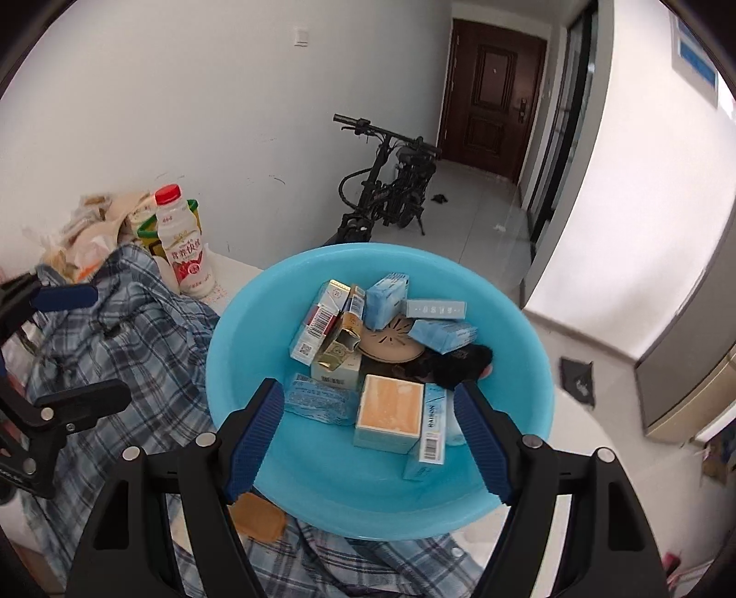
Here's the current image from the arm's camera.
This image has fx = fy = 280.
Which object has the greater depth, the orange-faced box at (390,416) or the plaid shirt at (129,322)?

plaid shirt

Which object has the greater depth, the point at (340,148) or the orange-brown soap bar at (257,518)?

point at (340,148)

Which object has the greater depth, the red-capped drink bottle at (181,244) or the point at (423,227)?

point at (423,227)

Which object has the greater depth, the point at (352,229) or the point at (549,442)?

point at (352,229)

